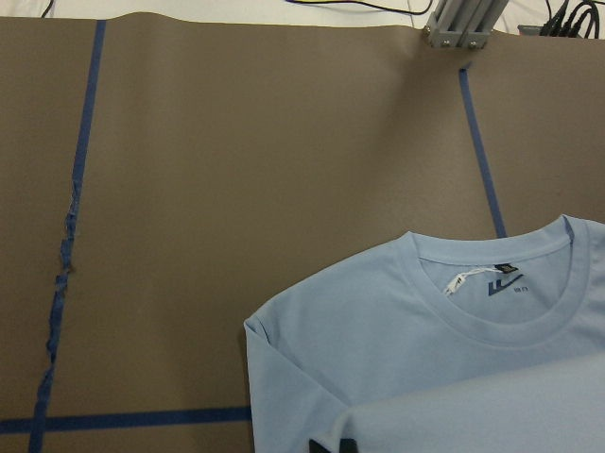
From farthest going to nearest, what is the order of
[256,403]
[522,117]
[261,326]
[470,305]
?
[522,117], [470,305], [261,326], [256,403]

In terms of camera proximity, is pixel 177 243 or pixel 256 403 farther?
pixel 177 243

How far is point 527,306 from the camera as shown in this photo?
0.396 meters

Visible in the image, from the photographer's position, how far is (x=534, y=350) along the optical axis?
0.380m

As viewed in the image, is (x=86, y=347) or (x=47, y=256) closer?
(x=86, y=347)

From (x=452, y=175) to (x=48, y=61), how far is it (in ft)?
1.399

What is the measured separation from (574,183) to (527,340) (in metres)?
0.181

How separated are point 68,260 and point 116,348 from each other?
3.47 inches

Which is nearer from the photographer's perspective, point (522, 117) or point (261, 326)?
point (261, 326)

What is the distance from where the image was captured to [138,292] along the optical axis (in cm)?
36.8

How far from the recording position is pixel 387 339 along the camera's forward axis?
37.2cm

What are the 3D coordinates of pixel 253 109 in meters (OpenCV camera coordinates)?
(-0.050, -0.122, 0.450)

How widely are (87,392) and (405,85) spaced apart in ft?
1.379

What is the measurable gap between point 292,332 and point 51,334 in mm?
192

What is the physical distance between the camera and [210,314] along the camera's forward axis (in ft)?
1.203

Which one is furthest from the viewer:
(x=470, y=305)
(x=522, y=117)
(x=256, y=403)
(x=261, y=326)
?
(x=522, y=117)

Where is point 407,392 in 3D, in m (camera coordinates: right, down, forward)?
(0.085, 0.133, 0.358)

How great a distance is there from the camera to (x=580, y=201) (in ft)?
1.460

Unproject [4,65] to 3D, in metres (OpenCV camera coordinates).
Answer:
(-0.302, -0.166, 0.441)

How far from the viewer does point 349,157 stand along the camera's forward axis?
439 millimetres

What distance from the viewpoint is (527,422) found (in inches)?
9.15

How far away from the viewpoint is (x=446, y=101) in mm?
477
